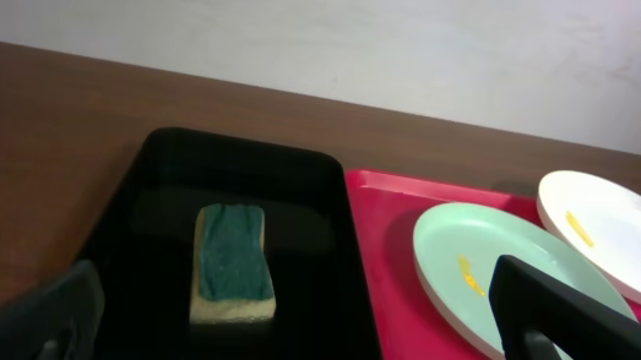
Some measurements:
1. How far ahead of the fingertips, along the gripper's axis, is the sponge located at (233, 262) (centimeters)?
14 centimeters ahead.
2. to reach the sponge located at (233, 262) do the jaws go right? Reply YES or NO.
NO
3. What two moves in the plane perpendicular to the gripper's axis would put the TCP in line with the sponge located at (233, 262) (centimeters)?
It's 5 centimeters left and 12 centimeters down.
